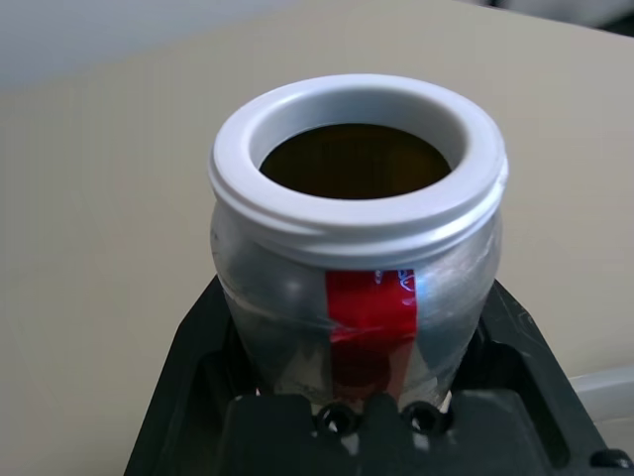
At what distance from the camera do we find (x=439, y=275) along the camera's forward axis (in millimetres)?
65

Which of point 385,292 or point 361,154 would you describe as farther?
point 361,154

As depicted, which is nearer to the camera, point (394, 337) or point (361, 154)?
point (394, 337)

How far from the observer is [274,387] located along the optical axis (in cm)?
8.5

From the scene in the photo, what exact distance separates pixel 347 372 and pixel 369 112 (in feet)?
0.181

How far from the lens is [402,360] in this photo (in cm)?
7.0

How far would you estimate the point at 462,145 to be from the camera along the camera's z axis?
2.89 inches

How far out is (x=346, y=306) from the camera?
6.3 cm

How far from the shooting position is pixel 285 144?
88 mm

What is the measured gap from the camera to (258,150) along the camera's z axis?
3.13 inches

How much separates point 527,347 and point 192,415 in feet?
0.214

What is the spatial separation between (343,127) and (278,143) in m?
0.016

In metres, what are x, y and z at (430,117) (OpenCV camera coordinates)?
(0.023, -0.026, 0.081)

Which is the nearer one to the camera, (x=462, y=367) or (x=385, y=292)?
(x=385, y=292)

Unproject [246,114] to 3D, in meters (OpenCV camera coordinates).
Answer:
(-0.015, -0.026, 0.080)

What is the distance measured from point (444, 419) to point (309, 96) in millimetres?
67

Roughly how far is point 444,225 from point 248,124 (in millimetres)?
43

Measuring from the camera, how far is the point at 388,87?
8.4 cm

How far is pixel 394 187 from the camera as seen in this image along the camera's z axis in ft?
0.311

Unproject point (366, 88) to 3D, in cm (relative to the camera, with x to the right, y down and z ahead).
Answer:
(1.0, -3.3, 8.4)

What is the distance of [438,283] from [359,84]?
1.84 inches
